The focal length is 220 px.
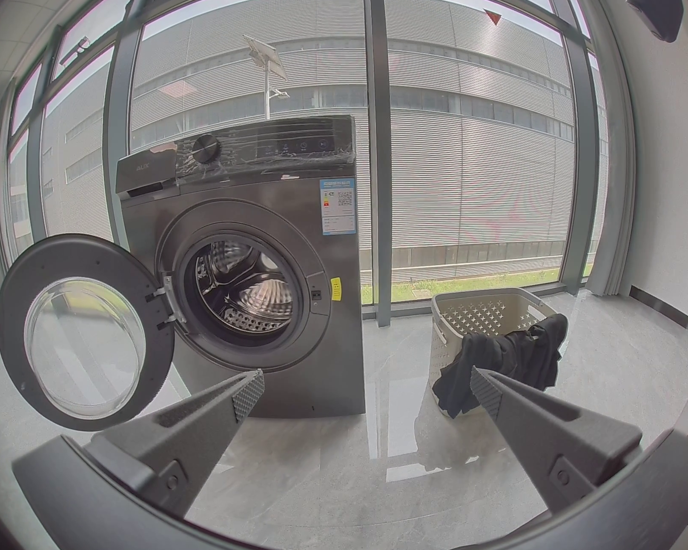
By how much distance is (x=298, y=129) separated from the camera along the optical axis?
1.221 feet

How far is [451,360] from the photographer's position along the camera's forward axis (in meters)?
0.535

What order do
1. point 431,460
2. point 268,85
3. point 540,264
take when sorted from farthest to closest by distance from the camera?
point 540,264 → point 268,85 → point 431,460

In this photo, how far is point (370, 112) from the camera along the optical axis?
81.6 cm

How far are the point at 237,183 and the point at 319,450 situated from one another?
744 millimetres

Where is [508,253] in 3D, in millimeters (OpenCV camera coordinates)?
(1053, -128, 1199)

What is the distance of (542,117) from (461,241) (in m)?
1.012

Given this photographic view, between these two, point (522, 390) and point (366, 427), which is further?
point (366, 427)

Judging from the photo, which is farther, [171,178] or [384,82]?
[384,82]

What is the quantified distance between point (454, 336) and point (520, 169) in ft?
3.914

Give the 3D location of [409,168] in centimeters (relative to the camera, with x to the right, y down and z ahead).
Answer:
(32.1, -53.3, 100.1)

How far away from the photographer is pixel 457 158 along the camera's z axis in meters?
0.976

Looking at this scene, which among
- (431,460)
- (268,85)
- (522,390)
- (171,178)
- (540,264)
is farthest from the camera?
(540,264)

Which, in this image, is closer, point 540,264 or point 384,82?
point 384,82

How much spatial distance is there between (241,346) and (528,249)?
5.513 feet

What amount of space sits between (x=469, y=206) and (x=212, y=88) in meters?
1.525

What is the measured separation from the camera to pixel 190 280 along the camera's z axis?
1.681 feet

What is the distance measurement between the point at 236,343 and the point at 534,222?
5.607ft

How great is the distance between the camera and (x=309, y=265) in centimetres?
47.5

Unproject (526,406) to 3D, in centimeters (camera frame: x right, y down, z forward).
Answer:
(6.1, 4.7, 5.5)

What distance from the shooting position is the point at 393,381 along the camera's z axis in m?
0.814

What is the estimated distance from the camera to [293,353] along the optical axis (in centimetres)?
56.5

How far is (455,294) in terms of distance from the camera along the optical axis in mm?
704
